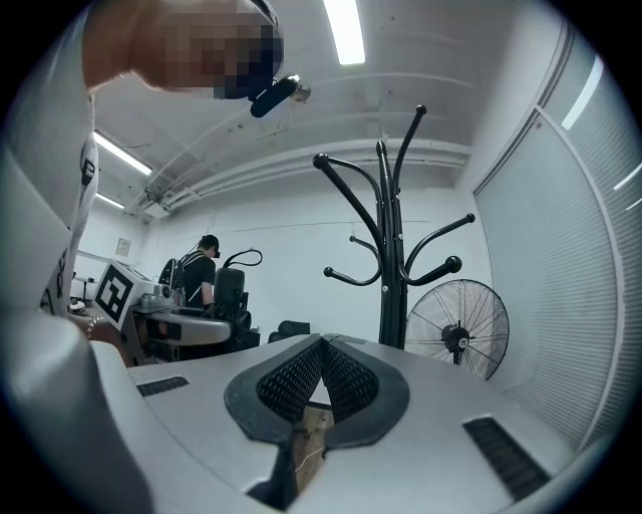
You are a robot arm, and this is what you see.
Which one is deeper in the image, the spot at pixel x=366, y=262 or the spot at pixel x=222, y=134? Use a full sentence.
Answer:
When the spot at pixel x=222, y=134 and the spot at pixel x=366, y=262 are compared by camera distance, the farther is the spot at pixel x=222, y=134.
Verify: the spot at pixel x=266, y=218 has smaller depth from the camera than the spot at pixel x=220, y=342.
Answer:
no
How far is the spot at pixel x=345, y=290 from where the picture was taken? Answer in m. No need to be exact. Use a full sentence.
Answer:
The depth of the spot at pixel x=345, y=290 is 1.5 m.
